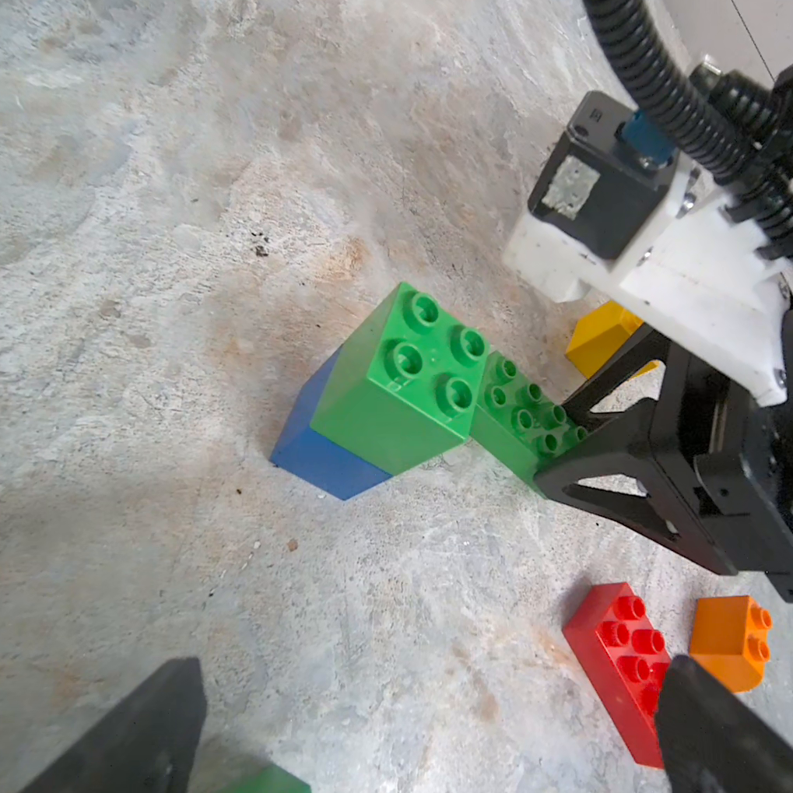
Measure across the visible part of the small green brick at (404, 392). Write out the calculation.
Real size ≈ 4.6 cm
Edge pixels: (366, 460), (449, 313)
Apparent size = √((449 - 366)² + (460 - 313)²) = 169 px
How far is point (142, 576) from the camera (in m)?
0.15
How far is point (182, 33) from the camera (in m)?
0.22
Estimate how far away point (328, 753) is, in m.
0.16
